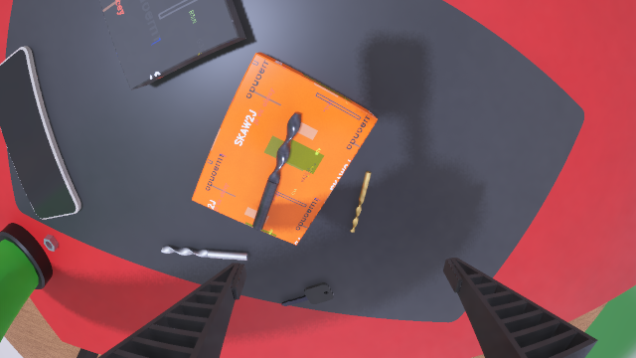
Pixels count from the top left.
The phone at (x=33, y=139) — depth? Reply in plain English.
Depth: 163 mm.

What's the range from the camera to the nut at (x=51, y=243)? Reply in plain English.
212 mm or so.

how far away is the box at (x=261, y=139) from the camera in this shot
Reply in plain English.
About 167 mm.

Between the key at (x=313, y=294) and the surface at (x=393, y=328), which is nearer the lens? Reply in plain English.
The key at (x=313, y=294) sits closer.

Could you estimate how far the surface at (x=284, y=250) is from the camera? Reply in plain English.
I'd say 234 mm.

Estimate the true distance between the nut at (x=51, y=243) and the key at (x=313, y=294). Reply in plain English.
It's about 287 mm.

